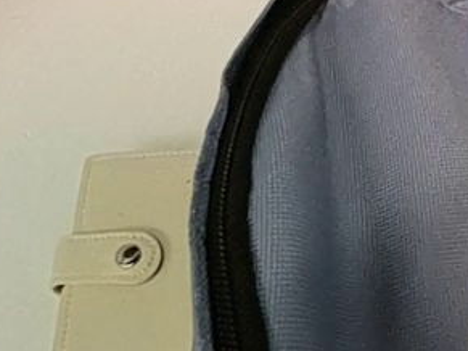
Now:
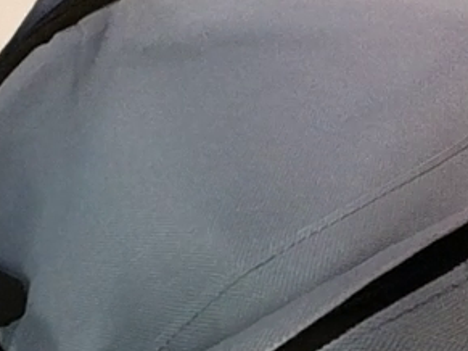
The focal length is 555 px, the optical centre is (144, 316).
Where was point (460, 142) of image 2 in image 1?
out of view
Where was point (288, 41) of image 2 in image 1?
out of view
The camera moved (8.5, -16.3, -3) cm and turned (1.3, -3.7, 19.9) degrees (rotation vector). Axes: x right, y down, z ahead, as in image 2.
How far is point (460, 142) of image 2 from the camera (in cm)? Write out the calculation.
Same point in image 1: out of view, so can't triangulate
Estimated depth ≈ 16.8 cm
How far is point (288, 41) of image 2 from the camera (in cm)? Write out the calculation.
Same point in image 1: out of view, so can't triangulate
Estimated depth ≈ 20.5 cm
